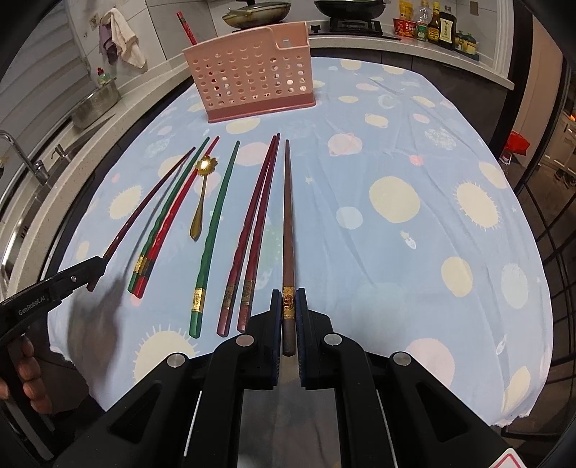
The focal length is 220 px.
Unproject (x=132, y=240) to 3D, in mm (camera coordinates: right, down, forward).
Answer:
(-182, -2, 212)

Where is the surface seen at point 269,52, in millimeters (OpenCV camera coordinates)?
(-28, -264, 227)

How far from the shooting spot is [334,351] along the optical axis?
0.219 ft

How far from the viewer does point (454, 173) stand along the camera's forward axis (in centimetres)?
20.0

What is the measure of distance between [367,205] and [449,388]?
169 millimetres

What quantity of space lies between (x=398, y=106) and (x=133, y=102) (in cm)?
67.3

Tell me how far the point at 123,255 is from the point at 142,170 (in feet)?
0.522

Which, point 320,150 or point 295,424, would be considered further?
point 320,150

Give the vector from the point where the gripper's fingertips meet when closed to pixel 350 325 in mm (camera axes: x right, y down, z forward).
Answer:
(40, 20, 11)

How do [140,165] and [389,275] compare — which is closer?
[389,275]

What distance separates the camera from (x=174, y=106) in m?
0.431

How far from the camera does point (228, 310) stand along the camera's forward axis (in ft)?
0.509

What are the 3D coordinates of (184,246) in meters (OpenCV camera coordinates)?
(-0.099, 0.004, 0.195)

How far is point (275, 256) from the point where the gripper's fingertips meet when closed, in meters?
0.056

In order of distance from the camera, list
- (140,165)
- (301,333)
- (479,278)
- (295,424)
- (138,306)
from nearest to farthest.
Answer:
(301,333), (295,424), (479,278), (138,306), (140,165)

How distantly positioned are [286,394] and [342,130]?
0.944 ft

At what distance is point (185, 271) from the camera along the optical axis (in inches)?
7.12

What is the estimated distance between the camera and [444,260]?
15.2 cm

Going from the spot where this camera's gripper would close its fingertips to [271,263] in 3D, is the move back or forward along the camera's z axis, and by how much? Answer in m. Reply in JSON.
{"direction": "forward", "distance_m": 0.045}

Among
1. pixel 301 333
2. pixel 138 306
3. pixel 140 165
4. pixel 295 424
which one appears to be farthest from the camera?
pixel 140 165

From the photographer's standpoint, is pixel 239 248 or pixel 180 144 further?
pixel 180 144

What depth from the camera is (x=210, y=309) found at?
16.0cm

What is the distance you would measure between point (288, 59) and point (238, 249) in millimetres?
275

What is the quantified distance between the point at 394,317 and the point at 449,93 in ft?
3.165

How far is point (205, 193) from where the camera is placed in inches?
9.02

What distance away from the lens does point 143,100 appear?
1.346 ft

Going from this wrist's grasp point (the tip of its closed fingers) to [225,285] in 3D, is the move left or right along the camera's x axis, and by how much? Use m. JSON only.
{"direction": "left", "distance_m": 0.051}
